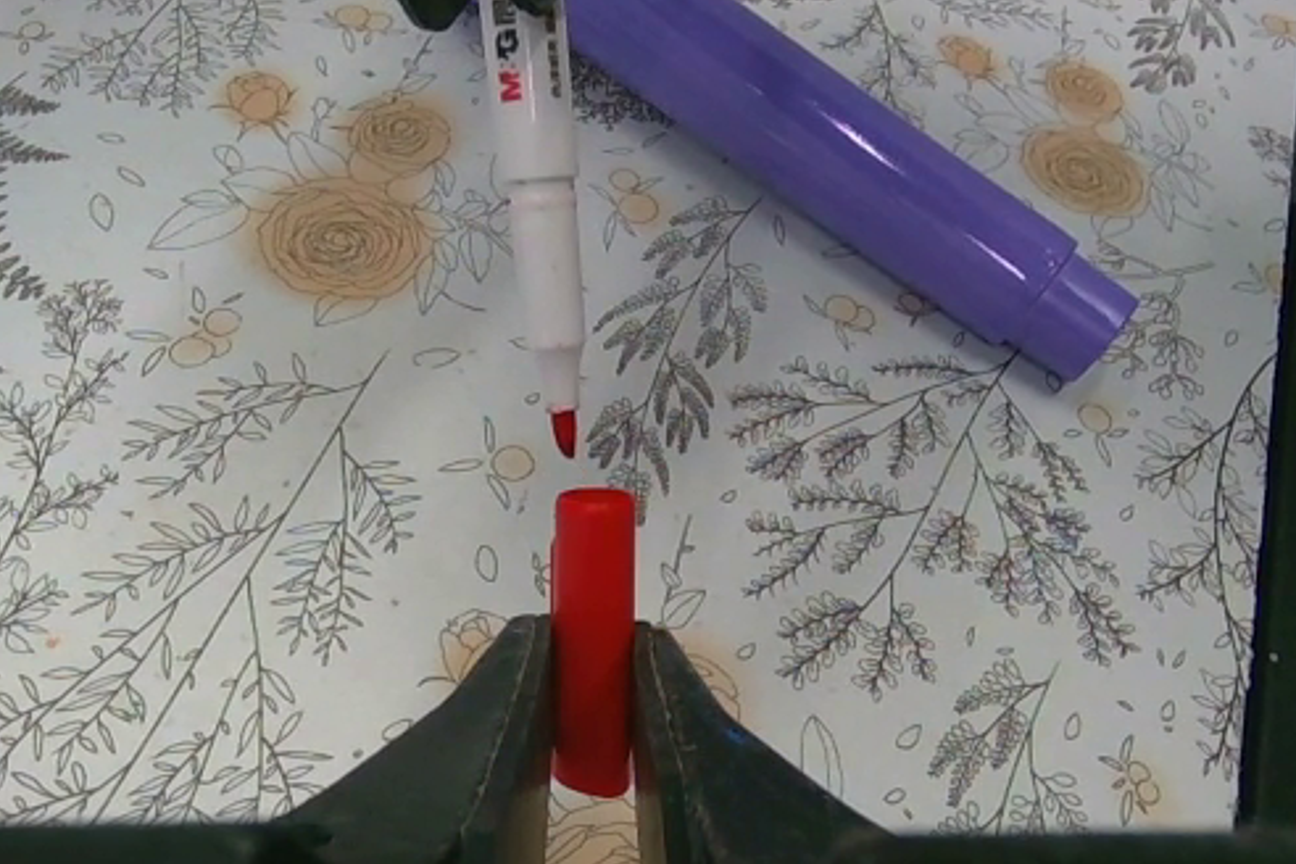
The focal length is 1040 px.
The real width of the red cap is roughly 1 cm.
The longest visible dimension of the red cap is 4 cm.
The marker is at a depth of 13 cm.
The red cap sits 14 cm from the camera.
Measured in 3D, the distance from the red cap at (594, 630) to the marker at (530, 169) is 6 cm.
